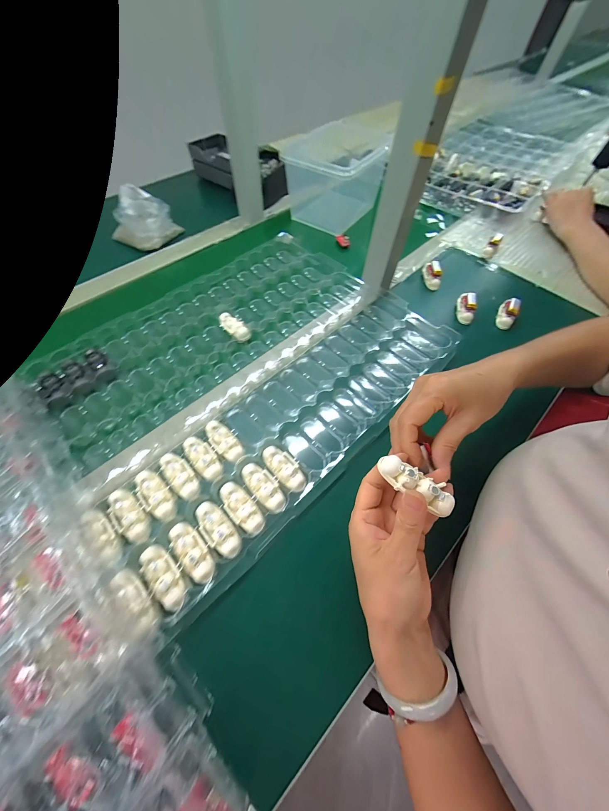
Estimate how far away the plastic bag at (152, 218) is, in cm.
50.8
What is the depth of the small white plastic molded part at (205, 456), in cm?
31.0
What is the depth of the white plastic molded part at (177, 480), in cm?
30.0
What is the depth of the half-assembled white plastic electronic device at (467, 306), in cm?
43.2
